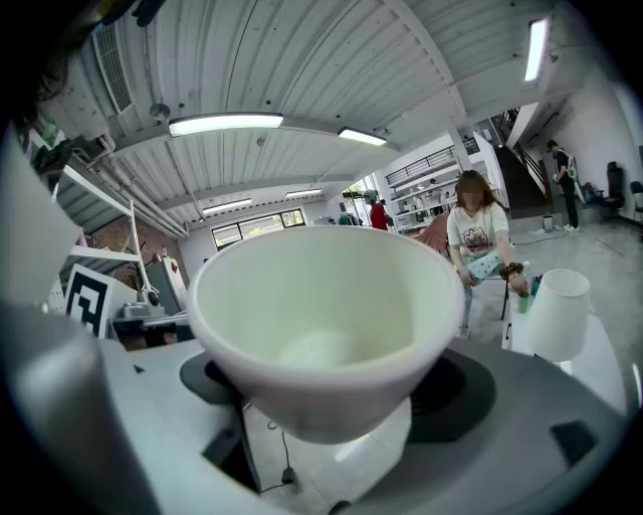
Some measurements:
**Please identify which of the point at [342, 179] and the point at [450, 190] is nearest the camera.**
point at [450, 190]

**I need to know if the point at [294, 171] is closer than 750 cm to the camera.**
Yep.

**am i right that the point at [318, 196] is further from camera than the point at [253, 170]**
Yep.

